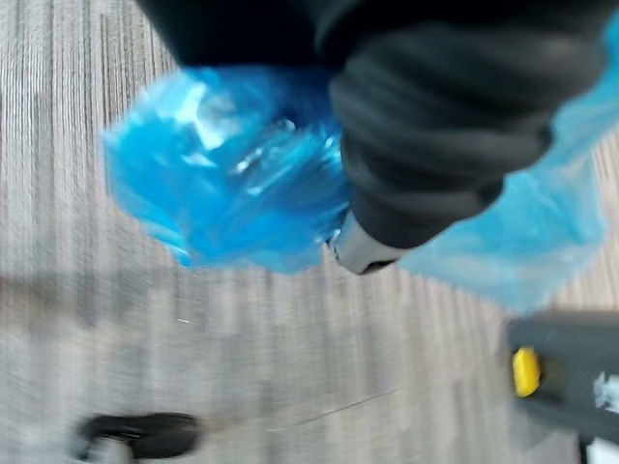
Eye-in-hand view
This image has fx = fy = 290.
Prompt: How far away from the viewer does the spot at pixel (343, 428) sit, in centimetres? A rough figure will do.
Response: 65 cm

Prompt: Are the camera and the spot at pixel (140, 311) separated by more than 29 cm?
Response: yes

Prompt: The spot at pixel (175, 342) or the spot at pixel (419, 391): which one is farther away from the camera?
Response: the spot at pixel (419, 391)

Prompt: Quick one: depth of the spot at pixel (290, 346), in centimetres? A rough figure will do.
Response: 62 cm

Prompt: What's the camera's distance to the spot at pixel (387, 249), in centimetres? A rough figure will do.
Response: 8 cm

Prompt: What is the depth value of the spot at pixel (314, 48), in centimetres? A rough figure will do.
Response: 6 cm

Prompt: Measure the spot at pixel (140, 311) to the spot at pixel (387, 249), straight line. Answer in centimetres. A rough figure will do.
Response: 55 cm

